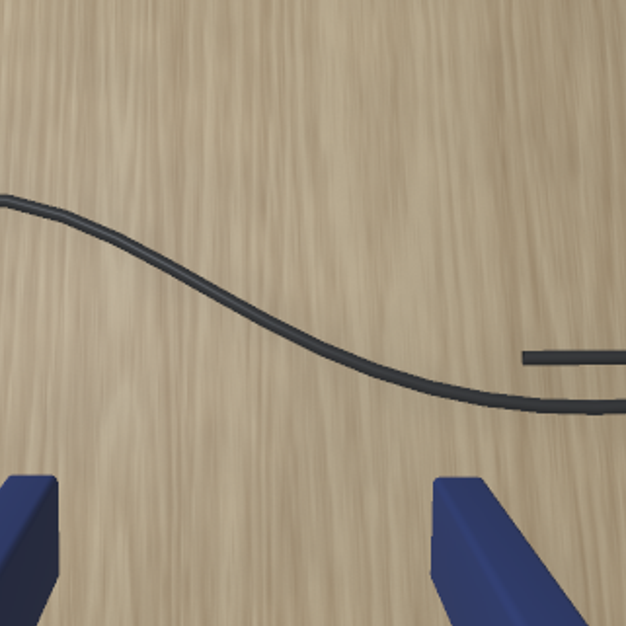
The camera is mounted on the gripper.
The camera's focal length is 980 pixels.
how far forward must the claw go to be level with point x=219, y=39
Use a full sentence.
The forward offset of point x=219, y=39 from the gripper's fingertips along the gripper's pointing direction is 23.8 centimeters.

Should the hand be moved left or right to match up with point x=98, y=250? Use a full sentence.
In the photo, point x=98, y=250 is found to the left of the gripper.

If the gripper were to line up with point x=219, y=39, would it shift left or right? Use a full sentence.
Relative to my fingers, point x=219, y=39 is on my left.

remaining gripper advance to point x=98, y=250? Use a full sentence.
The forward distance from the fingertips along the gripper's pointing direction to point x=98, y=250 is 21.1 centimeters.

